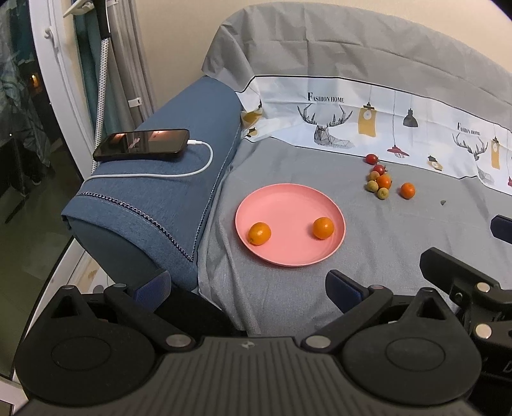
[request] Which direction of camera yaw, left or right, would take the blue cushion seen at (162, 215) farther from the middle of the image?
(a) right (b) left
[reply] a
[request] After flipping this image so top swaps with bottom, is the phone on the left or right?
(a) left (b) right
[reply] a
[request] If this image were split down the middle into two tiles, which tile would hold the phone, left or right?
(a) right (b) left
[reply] b
